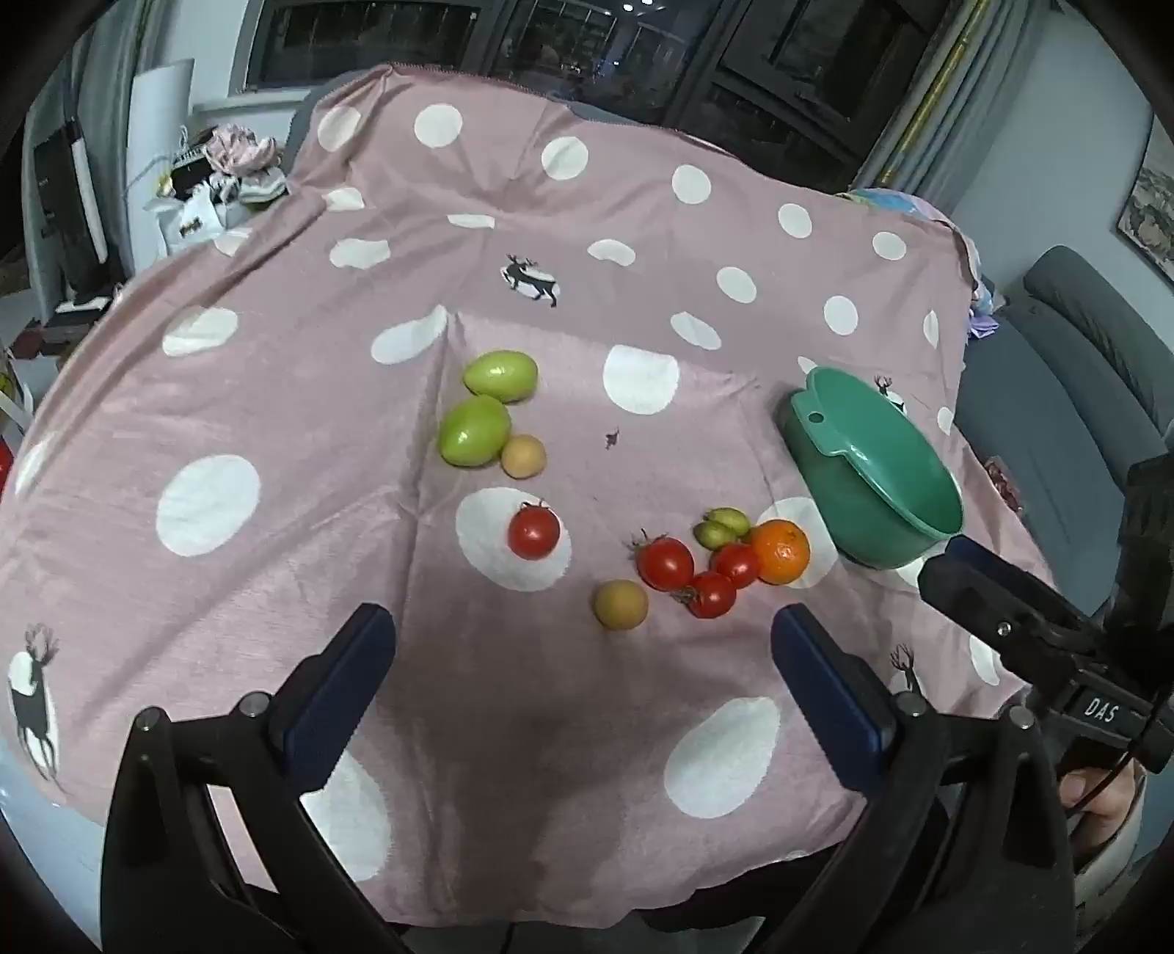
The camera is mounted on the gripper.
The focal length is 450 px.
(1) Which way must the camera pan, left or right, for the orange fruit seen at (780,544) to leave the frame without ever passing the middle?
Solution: left
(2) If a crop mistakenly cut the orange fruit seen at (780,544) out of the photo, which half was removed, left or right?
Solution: right
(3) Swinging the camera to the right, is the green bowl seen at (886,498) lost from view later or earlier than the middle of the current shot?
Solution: later
